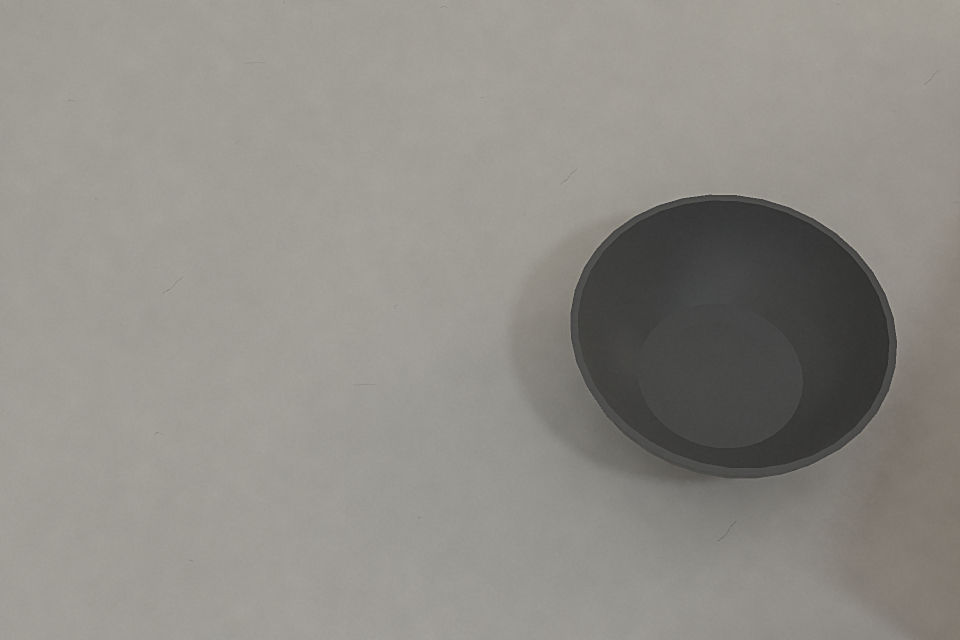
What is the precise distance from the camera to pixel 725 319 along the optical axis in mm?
683

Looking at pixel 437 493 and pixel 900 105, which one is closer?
pixel 437 493

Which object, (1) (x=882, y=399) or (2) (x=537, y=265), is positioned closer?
(1) (x=882, y=399)

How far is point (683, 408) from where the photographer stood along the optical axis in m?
0.66

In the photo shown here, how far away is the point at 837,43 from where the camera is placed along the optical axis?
767 mm

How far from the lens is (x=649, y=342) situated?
0.68 metres

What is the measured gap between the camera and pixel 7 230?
70.9 centimetres

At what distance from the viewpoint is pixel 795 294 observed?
0.68 meters

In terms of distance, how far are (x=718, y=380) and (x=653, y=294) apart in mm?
46

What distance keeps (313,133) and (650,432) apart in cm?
21.6

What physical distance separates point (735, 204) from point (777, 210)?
17 mm

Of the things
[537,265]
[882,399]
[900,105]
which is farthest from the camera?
[900,105]

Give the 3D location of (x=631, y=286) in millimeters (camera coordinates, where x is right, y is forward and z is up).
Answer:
(63, 673, 14)

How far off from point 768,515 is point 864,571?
43 millimetres

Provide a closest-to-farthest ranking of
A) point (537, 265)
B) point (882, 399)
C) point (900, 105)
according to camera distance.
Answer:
point (882, 399) < point (537, 265) < point (900, 105)

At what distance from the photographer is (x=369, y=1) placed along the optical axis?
0.78 metres

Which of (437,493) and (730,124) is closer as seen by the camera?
(437,493)

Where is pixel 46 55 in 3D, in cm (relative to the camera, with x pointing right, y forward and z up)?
(-20.5, 76.0, 12.5)

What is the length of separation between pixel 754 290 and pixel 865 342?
0.06 meters

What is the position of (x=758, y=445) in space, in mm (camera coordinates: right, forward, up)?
(113, 650, -51)

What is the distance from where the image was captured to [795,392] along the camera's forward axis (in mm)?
665

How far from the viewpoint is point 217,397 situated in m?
0.67

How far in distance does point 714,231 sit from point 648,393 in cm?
7.5
